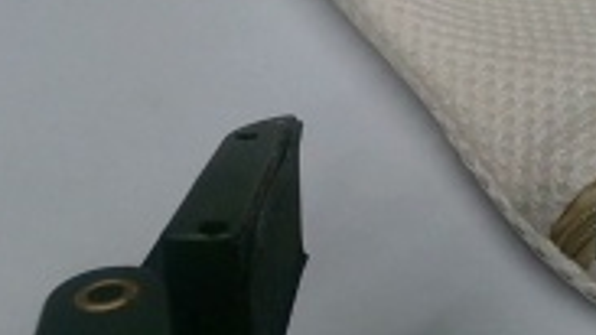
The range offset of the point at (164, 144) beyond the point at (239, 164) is 8.1 cm.
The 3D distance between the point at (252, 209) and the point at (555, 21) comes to 13.2 cm.
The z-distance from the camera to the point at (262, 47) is 18.4 cm.
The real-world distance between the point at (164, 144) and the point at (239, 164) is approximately 8.5 cm.
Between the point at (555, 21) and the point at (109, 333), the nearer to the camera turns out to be the point at (109, 333).
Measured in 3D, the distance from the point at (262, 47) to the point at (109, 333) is 12.6 cm.
